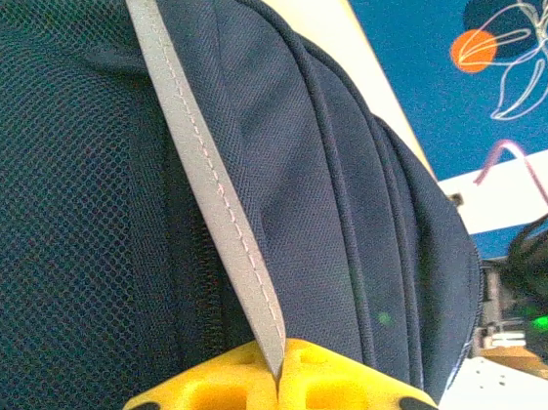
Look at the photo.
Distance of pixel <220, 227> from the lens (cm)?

I'd say 8.1 cm.

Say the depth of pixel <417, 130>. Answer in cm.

Approximately 67.3 cm.

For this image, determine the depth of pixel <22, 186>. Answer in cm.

The camera is 10.1 cm from pixel <22, 186>.

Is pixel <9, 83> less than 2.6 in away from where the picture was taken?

no

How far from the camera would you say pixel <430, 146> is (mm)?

I'd estimate 678 mm.

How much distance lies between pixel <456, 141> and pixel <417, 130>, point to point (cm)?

Around 6.7 cm.

